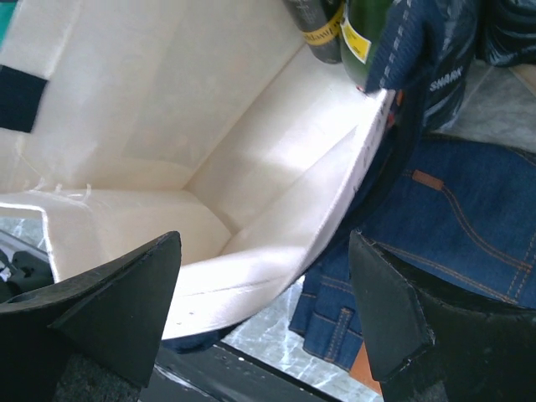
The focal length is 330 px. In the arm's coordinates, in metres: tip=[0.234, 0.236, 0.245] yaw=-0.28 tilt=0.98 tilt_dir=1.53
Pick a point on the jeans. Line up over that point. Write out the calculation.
Jeans: at (456, 217)
Where the gripper would land: (342, 228)
Offset right in the picture: about 0.111 m
Offset up in the picture: about 0.011 m
Picture right, in the arm's axes = (cos(yaw), sin(yaw)) = (cos(-0.28), sin(-0.28)) = (0.961, -0.276)
Picture up, in the arm's axes = (-sin(yaw), cos(yaw)) = (0.276, 0.961)
Move = offset right * picture right + offset up * picture up = 0.111 * (0.961, -0.276) + 0.011 * (0.276, 0.961) = (0.110, -0.020) m
Goal = tip + move = (0.234, 0.236) + (0.110, -0.020) = (0.344, 0.216) m
Length of the move = sqrt(0.110^2 + (-0.020)^2) = 0.112 m
Lined up before the move (within 0.02 m)? 0.112 >= 0.02, so no
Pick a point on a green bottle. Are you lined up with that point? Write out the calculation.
Green bottle: at (365, 16)
Where the gripper would land: (342, 228)
Offset right in the picture: about 0.040 m
Offset up in the picture: about 0.156 m
Picture right, in the arm's axes = (cos(yaw), sin(yaw)) = (cos(-0.28), sin(-0.28)) = (0.961, -0.276)
Picture up, in the arm's axes = (-sin(yaw), cos(yaw)) = (0.276, 0.961)
Move = offset right * picture right + offset up * picture up = 0.040 * (0.961, -0.276) + 0.156 * (0.276, 0.961) = (0.081, 0.139) m
Goal = tip + move = (0.234, 0.236) + (0.081, 0.139) = (0.315, 0.375) m
Length of the move = sqrt(0.081^2 + 0.139^2) = 0.161 m
Lined up (within 0.02 m)? 0.161 >= 0.02, so no
